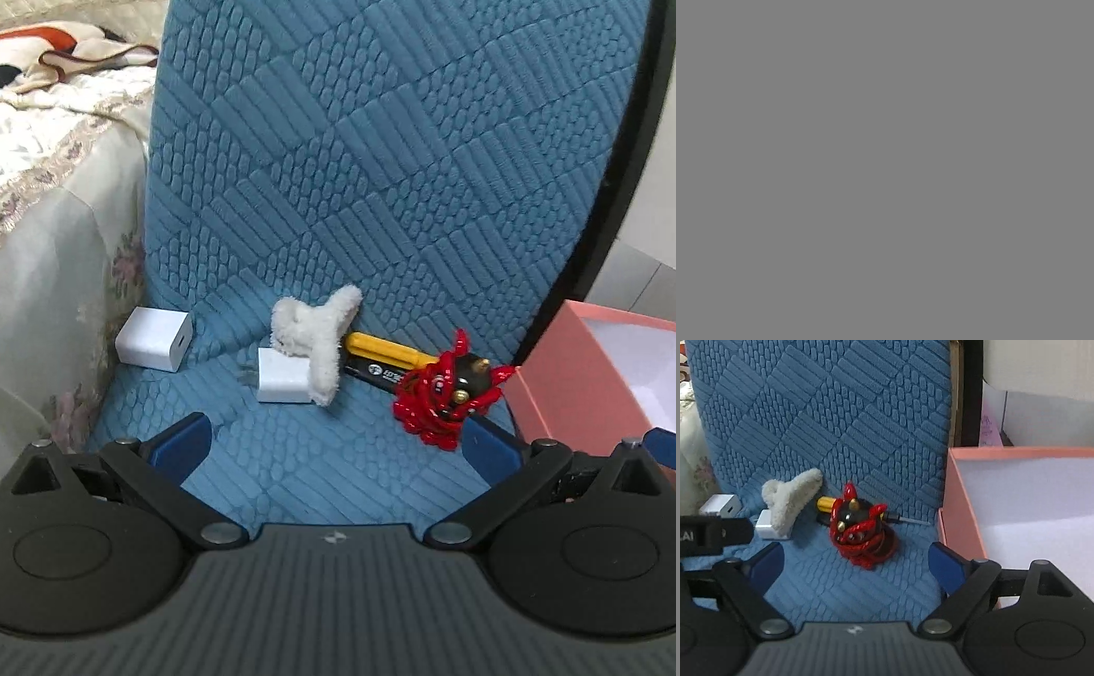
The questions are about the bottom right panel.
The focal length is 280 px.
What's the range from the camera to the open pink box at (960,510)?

About 24.7 cm from the camera.

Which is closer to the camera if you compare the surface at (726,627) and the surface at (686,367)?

That would be the surface at (726,627).

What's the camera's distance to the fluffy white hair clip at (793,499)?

Its depth is about 33.8 cm.

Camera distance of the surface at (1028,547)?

Roughly 32.6 cm.

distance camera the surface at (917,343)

Its depth is about 25.2 cm.

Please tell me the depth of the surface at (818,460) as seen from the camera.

I'd say 36.1 cm.

